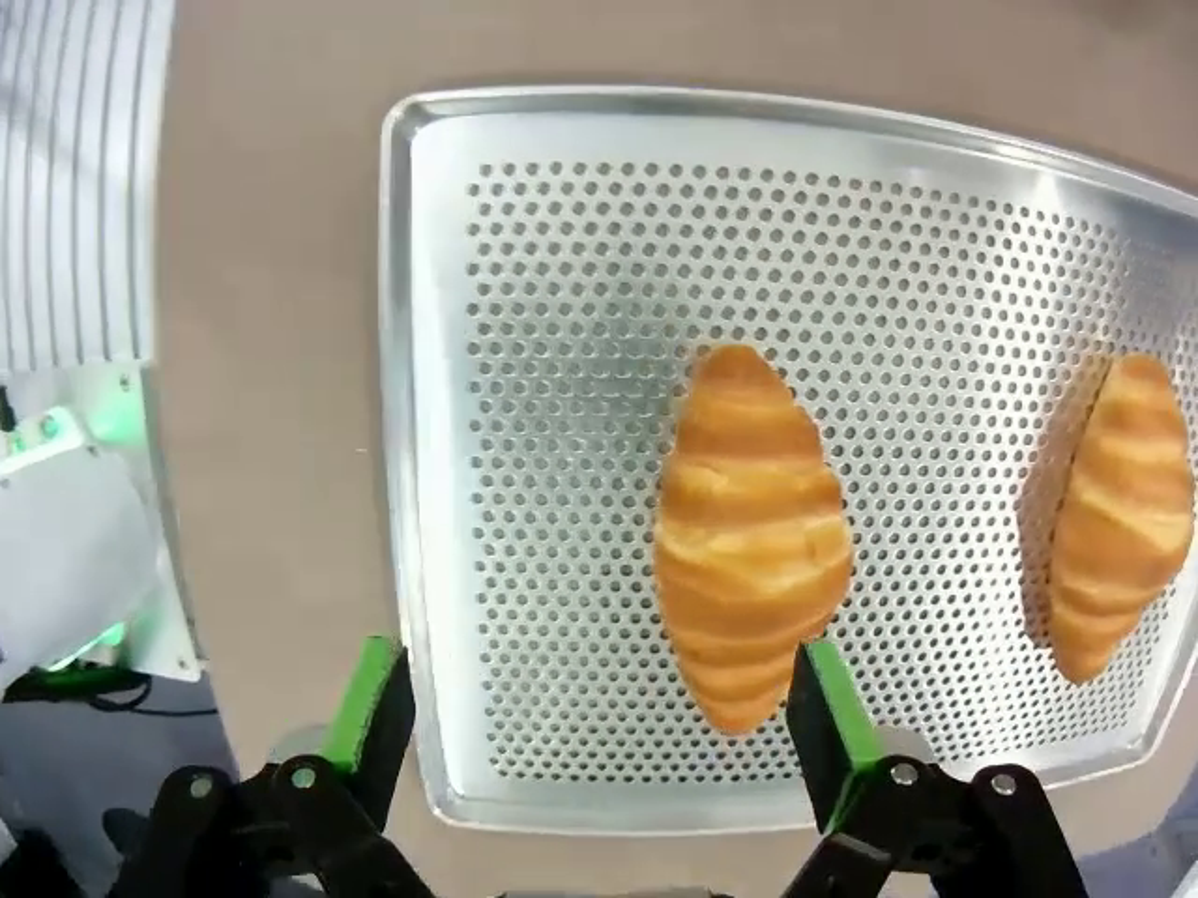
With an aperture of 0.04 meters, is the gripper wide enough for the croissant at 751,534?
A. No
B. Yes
A
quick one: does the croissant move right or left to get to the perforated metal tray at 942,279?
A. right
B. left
A
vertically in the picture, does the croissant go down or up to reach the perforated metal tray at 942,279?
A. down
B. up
B
